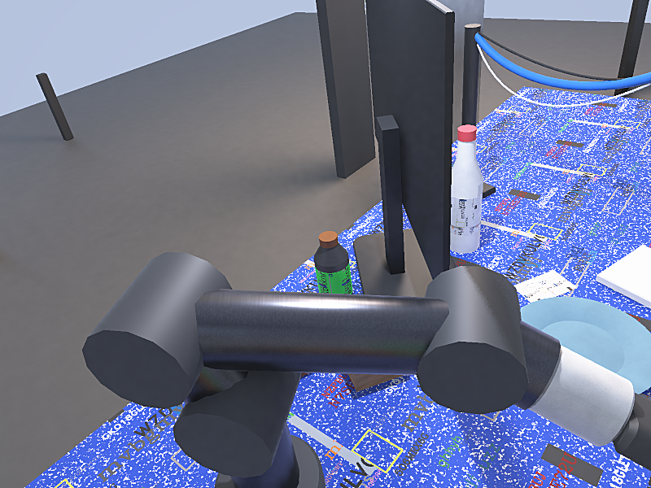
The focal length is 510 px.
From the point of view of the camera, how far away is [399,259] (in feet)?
2.898

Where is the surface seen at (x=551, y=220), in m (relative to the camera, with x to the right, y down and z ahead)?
(0.438, -0.045, 0.994)

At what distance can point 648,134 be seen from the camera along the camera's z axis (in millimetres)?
1239

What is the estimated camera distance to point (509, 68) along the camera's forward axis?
34.78 inches

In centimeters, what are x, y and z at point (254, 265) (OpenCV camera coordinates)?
(-29.4, 8.9, 211.2)

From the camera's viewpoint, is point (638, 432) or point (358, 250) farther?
point (358, 250)

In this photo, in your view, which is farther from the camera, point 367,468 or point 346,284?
point 346,284

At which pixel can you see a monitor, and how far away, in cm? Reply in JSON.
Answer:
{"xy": [410, 145], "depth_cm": 68.6}

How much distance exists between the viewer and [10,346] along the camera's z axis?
6.164 feet

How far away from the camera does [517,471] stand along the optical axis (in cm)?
59.4

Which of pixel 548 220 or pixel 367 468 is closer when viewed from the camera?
pixel 367 468

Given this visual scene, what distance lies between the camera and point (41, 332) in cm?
192.6

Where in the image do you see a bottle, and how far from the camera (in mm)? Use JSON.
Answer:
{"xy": [465, 193], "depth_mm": 872}

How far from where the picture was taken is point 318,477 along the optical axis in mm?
579

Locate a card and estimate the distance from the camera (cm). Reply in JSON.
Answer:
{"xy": [544, 286], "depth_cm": 84.2}

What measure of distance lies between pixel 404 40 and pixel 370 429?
0.492m

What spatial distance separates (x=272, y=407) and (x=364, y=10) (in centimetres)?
227.6

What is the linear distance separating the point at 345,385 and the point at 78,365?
1.367 m

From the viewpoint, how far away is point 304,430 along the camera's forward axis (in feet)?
2.208

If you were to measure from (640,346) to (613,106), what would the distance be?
93.5 cm
